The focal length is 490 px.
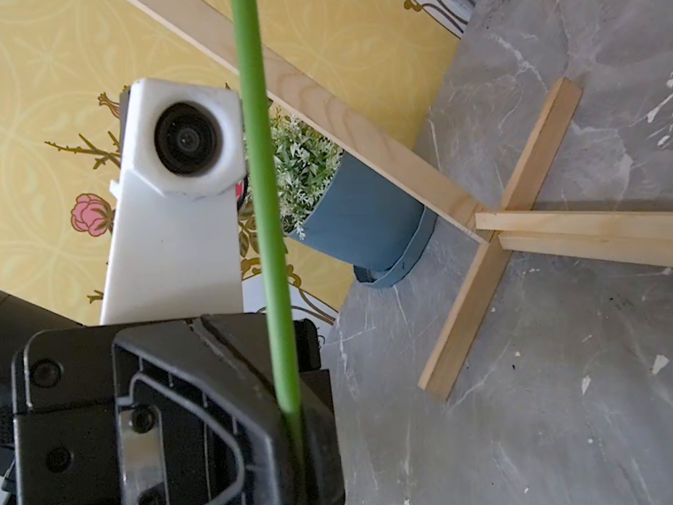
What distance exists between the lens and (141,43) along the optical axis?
590mm

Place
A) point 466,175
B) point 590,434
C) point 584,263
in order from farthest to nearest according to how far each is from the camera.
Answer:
1. point 466,175
2. point 584,263
3. point 590,434

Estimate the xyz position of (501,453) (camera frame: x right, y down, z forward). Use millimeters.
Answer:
(110, 127, 327)

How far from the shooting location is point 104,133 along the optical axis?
0.58 metres

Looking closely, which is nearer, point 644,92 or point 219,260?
point 219,260

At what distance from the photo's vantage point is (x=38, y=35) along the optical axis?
1.802 ft

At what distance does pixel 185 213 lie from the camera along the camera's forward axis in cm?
16.3

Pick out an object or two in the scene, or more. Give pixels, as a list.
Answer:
- stem [269,269]

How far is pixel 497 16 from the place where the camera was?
0.63m

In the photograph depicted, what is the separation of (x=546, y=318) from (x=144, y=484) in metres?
0.30

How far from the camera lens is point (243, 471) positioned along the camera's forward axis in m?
0.10

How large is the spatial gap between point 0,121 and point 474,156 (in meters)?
0.52

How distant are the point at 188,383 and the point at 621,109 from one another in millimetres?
386

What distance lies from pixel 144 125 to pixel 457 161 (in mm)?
448

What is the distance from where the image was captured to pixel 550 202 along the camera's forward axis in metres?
0.40

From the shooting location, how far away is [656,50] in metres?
0.38

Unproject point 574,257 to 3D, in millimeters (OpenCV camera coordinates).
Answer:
(168, 4, 356)

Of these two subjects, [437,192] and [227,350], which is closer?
[227,350]
